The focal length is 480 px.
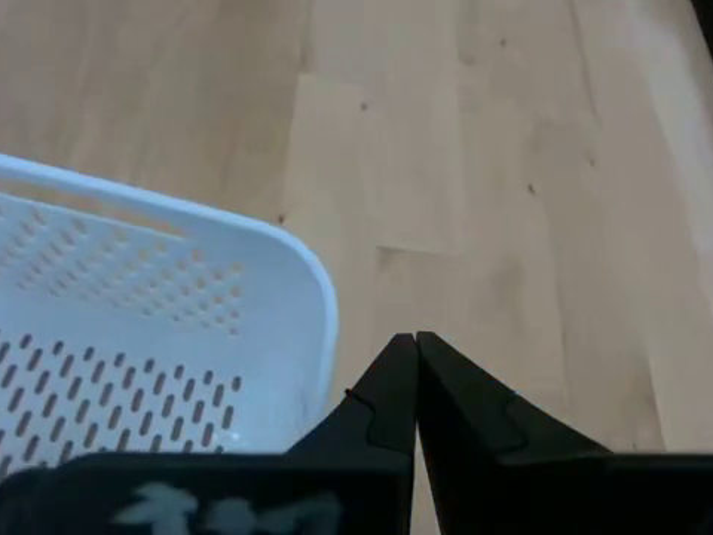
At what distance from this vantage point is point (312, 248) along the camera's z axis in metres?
0.237

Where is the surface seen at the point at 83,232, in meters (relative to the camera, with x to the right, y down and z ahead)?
(-0.083, -0.011, 0.146)

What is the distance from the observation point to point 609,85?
0.351 meters

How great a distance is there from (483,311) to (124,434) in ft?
0.555

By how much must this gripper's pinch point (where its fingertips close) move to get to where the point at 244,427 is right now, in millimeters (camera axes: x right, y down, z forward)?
(-57, 44, 81)

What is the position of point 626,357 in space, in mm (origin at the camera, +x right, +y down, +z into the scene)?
(143, 48, 247)

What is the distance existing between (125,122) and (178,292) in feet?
0.423

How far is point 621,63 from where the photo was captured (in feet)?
1.210

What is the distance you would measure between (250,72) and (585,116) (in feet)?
0.748

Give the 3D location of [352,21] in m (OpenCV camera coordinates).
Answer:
(-0.002, -0.165, 0.320)

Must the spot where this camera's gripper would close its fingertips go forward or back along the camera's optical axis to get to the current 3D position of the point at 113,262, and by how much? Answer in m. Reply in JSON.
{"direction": "forward", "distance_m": 0.048}

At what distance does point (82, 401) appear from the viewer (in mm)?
181

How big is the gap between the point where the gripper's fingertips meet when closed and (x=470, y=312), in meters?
0.138

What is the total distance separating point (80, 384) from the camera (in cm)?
18.4

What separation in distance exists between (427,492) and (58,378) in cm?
15.3

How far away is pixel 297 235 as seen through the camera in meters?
0.238

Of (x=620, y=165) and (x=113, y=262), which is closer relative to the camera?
(x=113, y=262)

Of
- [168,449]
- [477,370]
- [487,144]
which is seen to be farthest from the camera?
[487,144]

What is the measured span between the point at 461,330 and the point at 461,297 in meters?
0.018

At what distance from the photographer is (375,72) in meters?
0.303

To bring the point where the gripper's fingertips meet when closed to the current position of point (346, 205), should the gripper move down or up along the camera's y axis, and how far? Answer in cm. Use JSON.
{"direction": "up", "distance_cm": 5.2}

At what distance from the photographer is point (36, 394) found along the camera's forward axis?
180 millimetres

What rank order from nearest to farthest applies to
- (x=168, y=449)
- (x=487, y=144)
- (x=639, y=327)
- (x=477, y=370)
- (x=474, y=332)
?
(x=477, y=370), (x=168, y=449), (x=474, y=332), (x=639, y=327), (x=487, y=144)

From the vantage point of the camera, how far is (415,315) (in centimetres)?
23.2

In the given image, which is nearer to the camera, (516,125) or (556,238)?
(556,238)

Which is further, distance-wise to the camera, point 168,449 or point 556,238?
point 556,238

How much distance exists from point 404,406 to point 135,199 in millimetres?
100
